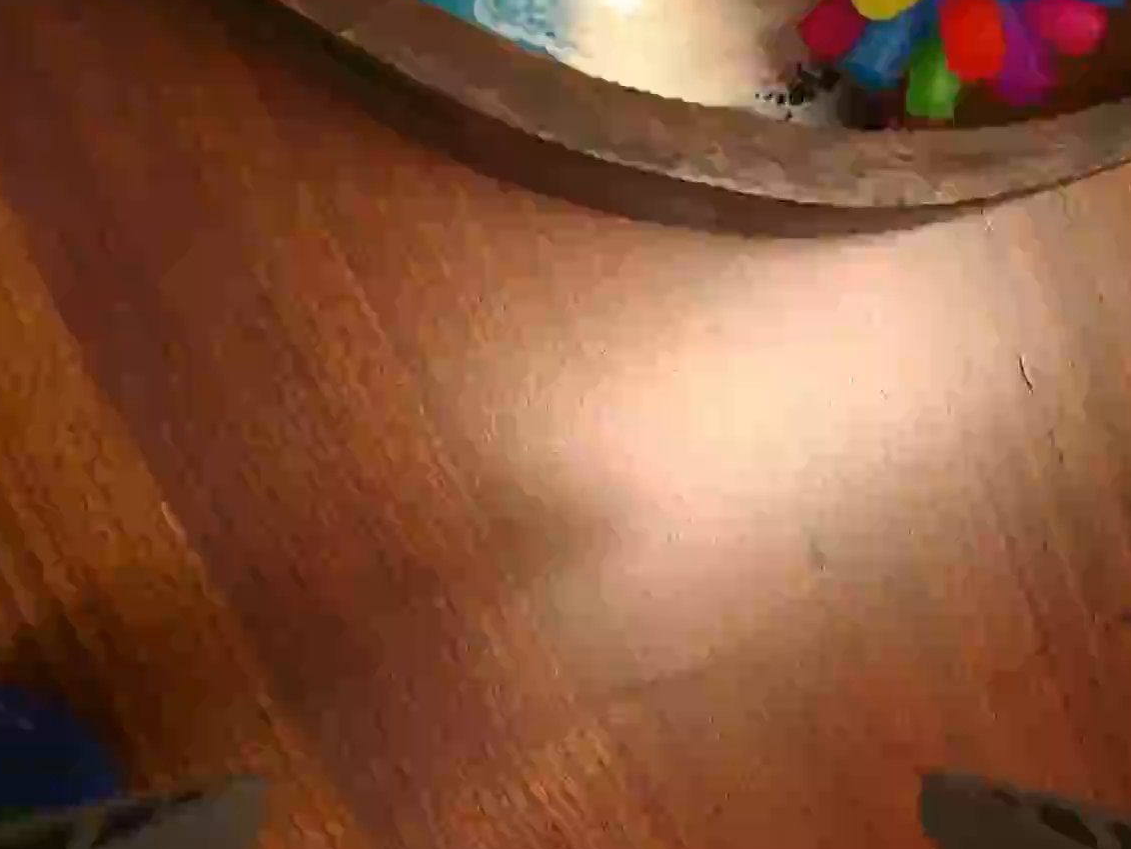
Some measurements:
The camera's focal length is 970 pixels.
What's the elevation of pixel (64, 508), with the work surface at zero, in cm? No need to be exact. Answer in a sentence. Its height is 0cm.
